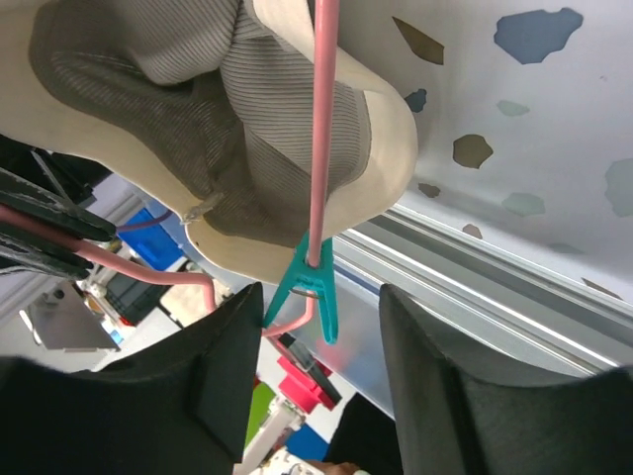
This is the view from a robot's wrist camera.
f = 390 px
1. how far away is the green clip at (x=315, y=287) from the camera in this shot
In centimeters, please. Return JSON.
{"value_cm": 14.8}
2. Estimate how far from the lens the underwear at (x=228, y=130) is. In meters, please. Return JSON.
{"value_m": 0.178}
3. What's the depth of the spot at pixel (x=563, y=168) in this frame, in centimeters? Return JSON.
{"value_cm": 10.8}
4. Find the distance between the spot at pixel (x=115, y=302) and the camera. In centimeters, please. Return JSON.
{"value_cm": 270.8}
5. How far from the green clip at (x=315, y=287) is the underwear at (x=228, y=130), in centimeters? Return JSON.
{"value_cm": 8.5}
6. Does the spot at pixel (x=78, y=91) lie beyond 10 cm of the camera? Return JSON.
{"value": true}
